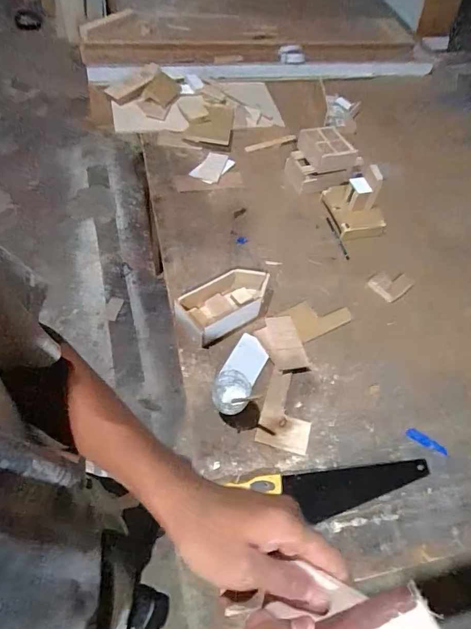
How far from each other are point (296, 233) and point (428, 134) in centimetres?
75.1

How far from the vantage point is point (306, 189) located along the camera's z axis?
1101 mm

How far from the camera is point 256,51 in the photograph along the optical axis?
1404mm

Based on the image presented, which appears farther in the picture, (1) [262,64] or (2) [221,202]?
(1) [262,64]

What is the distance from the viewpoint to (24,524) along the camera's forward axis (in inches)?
10.50

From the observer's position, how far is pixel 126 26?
4.973ft

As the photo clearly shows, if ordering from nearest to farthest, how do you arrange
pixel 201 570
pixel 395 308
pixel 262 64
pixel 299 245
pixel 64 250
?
pixel 201 570 → pixel 395 308 → pixel 299 245 → pixel 262 64 → pixel 64 250

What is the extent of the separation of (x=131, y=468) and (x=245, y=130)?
1.12 metres

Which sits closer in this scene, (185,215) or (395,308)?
(395,308)

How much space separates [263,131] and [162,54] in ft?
1.68

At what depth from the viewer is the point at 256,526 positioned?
0.26 meters

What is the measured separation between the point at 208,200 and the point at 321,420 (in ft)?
2.03

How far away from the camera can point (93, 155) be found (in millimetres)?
2428

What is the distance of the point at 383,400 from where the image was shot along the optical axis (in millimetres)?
796

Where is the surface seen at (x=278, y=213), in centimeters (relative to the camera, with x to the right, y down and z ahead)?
(11.3, -26.0, 109.7)

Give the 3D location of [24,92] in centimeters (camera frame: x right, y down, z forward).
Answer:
(-110.9, -115.9, 225.4)

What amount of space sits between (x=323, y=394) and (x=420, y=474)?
0.21 m

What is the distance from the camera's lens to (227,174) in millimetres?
1122

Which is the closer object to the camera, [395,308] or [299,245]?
[395,308]

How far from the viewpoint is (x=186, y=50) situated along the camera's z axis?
4.627 ft

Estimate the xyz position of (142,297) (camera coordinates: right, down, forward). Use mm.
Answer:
(-404, -69, 1822)

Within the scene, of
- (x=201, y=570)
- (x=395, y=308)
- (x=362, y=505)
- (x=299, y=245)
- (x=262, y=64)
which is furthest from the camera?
(x=262, y=64)

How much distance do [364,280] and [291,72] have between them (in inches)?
35.00
